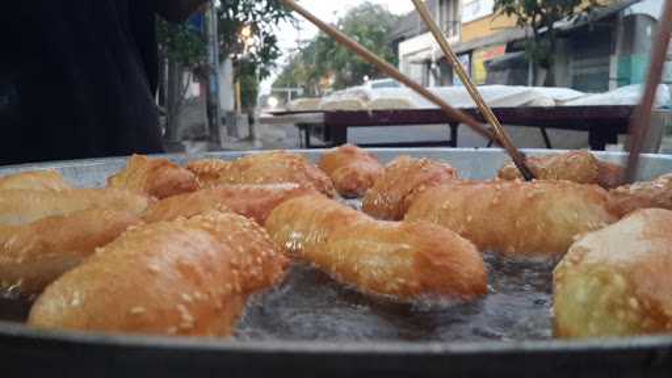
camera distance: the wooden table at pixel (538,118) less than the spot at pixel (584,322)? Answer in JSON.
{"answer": false}
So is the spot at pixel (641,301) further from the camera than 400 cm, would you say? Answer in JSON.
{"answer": false}
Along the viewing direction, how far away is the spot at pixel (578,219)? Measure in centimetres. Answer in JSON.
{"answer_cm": 219.6}
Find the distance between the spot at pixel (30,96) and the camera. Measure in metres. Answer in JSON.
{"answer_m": 2.783}
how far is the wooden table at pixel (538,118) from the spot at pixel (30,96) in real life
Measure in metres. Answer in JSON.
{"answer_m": 2.071}
